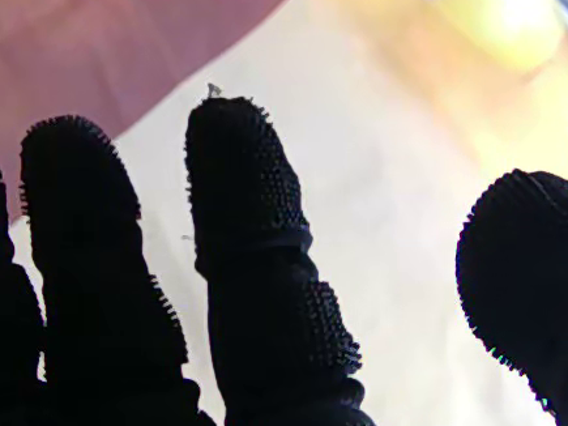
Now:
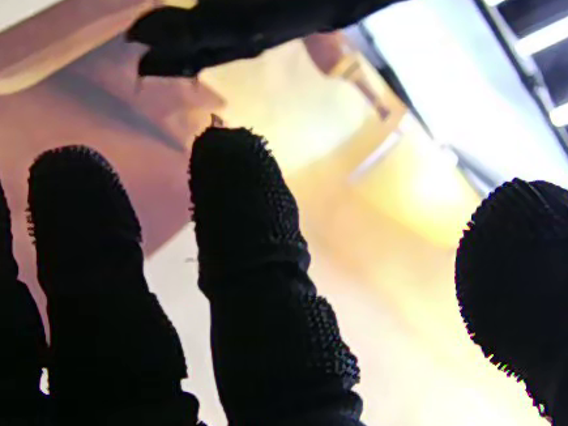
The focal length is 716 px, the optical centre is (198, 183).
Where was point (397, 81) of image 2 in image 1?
out of view
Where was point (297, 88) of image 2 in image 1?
out of view
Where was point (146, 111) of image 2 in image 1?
out of view
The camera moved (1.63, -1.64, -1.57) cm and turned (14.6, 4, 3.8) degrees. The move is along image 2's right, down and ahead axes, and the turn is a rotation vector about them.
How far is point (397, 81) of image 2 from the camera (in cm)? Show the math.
Same point in image 1: out of view, so can't triangulate
Depth by eye ≈ 130.9 cm
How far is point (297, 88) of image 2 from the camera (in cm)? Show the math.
Same point in image 1: out of view, so can't triangulate
Depth by eye ≈ 115.9 cm
